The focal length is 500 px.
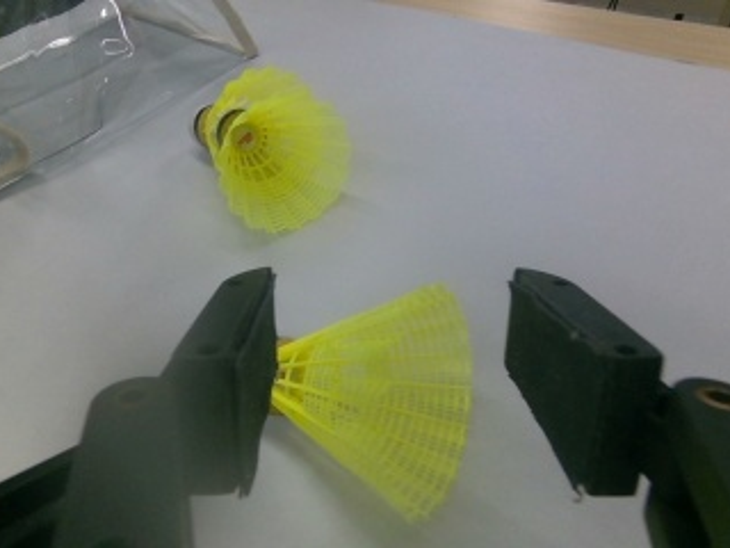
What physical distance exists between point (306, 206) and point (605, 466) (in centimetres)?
19.4

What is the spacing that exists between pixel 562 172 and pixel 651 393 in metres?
0.194

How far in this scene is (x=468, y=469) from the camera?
0.158m

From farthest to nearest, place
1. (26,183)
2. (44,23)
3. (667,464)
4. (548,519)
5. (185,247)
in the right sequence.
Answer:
(44,23), (26,183), (185,247), (548,519), (667,464)

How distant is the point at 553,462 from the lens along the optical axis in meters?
0.158

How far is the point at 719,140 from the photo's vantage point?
0.249 meters

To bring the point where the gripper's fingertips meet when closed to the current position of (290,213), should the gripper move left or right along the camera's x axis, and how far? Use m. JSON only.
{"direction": "left", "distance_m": 0.042}

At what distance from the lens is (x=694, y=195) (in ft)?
0.744

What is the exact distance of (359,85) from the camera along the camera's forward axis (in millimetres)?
325

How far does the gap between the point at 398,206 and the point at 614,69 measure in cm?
17.2

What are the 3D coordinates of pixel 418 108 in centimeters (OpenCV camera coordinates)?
(3.2, -9.9, 29.8)

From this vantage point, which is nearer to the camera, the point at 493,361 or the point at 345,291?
the point at 493,361

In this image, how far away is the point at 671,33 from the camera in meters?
0.358

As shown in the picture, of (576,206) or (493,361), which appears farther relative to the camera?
(576,206)

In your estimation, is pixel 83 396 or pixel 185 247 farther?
pixel 185 247

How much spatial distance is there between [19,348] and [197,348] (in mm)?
187

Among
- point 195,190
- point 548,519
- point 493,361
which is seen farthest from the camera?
point 195,190

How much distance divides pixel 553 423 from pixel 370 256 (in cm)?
14.4

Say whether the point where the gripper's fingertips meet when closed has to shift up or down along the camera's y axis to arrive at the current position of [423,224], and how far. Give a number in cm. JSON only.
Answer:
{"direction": "up", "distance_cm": 3.1}

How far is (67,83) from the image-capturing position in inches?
14.91

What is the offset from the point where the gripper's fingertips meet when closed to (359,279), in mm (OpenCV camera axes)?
(-8, -6, 103)

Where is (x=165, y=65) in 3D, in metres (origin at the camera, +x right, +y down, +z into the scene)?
(-0.156, -0.163, 0.379)

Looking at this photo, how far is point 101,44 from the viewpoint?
16.64 inches

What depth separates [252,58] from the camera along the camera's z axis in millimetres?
372

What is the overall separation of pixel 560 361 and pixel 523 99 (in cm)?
24.7

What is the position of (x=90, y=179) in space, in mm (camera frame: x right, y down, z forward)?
(-165, -57, 290)

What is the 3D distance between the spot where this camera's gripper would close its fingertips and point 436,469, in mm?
71
